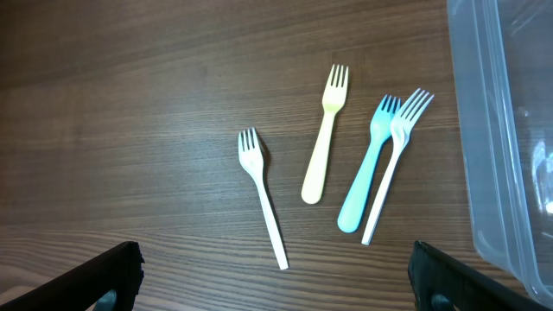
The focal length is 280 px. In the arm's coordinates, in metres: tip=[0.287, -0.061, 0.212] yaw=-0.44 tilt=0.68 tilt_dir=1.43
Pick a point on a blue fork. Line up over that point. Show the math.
Blue fork: pixel (350, 215)
Going straight down, the gripper lands at: (322, 224)
Gap right in the image: about 0.031 m
Gap up in the image: about 0.010 m
Image right, in the arm's axes = (cos(yaw), sin(yaw)) = (cos(-0.44), sin(-0.44)) = (0.905, -0.426)
Image up, in the arm's axes = (-sin(yaw), cos(yaw)) = (0.426, 0.905)
Move = gap right * image right + gap up * image up = 0.031 * (0.905, -0.426) + 0.010 * (0.426, 0.905) = (0.032, -0.004) m
Goal = tip + move = (0.287, -0.061) + (0.032, -0.004) = (0.319, -0.065) m
Length of the move = sqrt(0.032^2 + (-0.004)^2) = 0.032 m
Lined up before moving (within 0.02 m)? 0.032 >= 0.02, so no
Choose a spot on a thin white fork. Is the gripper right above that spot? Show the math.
Thin white fork: pixel (406, 117)
Going straight down, the gripper lands at: (322, 224)
Gap right in the image: about 0.092 m
Gap up in the image: about 0.112 m
Image right, in the arm's axes = (cos(yaw), sin(yaw)) = (cos(-0.44), sin(-0.44)) = (0.905, -0.426)
Image up, in the arm's axes = (-sin(yaw), cos(yaw)) = (0.426, 0.905)
Move = gap right * image right + gap up * image up = 0.092 * (0.905, -0.426) + 0.112 * (0.426, 0.905) = (0.131, 0.062) m
Goal = tip + move = (0.287, -0.061) + (0.131, 0.062) = (0.418, 0.001) m
Length of the move = sqrt(0.131^2 + 0.062^2) = 0.145 m
Lined up (within 0.02 m)? 0.145 >= 0.02, so no
